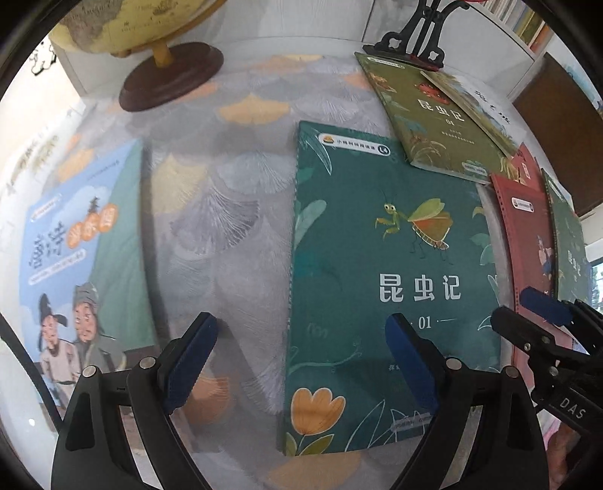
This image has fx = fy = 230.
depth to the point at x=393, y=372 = 11.3 centimetres.
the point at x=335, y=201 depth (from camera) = 14.0 centimetres.
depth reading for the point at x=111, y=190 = 12.0 centimetres.
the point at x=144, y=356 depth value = 9.5 centimetres.
